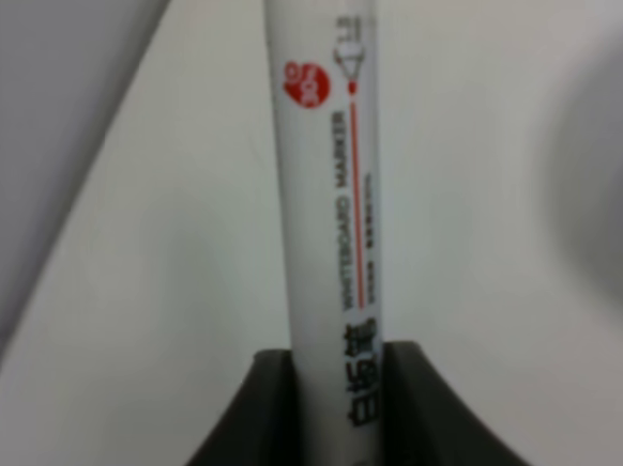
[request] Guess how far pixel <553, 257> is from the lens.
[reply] 8.4 inches
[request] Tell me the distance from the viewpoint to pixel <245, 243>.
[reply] 9.6 inches
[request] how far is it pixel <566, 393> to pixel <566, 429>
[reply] 0.4 inches
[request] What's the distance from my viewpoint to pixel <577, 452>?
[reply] 8.3 inches
